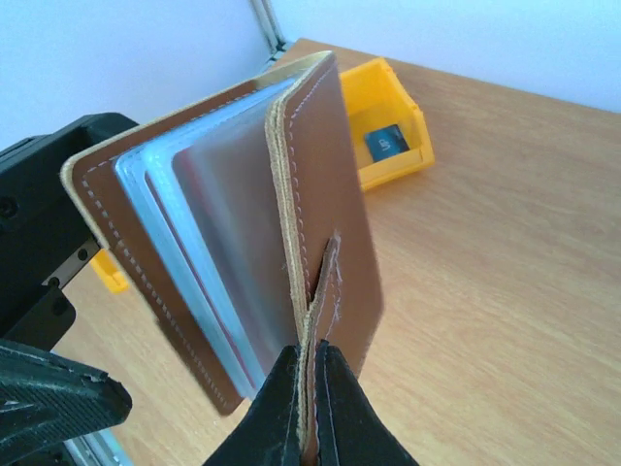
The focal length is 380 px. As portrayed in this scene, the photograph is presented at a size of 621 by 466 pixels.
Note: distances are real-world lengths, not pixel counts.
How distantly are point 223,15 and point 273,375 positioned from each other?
0.776 metres

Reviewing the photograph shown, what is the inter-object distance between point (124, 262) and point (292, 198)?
5.7 cm

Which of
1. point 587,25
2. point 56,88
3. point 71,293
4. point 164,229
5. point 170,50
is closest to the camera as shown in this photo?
point 164,229

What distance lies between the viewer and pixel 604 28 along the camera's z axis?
1.403 feet

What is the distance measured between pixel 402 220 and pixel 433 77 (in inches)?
10.71

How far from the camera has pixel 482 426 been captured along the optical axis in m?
0.364

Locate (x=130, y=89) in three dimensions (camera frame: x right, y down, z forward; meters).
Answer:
(-0.296, -0.234, 0.632)

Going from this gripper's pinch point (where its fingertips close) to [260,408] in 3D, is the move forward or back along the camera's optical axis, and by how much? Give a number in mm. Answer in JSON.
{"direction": "back", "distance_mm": 33}

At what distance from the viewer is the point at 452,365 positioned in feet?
1.305

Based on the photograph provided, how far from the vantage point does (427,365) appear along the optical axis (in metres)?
0.404

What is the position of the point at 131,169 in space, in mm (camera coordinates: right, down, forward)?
(-48, -17, 104)

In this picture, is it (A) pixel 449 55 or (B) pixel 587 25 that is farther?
(A) pixel 449 55

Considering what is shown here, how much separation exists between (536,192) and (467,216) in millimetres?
87

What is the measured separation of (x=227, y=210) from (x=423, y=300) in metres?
0.380

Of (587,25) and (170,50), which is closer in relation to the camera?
(587,25)

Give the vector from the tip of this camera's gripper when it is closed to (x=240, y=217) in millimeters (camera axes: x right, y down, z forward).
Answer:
(-20, -37, 12)

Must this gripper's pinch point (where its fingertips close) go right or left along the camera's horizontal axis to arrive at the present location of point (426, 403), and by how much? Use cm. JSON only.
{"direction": "right", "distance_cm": 12.1}

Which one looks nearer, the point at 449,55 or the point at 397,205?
the point at 397,205

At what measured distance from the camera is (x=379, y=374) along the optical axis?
0.414m

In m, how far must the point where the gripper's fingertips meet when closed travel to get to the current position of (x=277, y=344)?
0.031

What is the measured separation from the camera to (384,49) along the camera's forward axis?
25.88 inches

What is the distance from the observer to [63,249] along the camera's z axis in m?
0.167

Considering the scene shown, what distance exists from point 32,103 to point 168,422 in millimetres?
475

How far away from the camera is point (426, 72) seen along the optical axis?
2.039ft

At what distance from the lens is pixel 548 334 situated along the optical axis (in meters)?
0.386

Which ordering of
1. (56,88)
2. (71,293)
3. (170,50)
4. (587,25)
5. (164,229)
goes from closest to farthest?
(164,229) < (587,25) < (56,88) < (71,293) < (170,50)

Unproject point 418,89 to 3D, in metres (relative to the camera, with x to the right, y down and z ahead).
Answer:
(0.177, -0.224, 0.607)
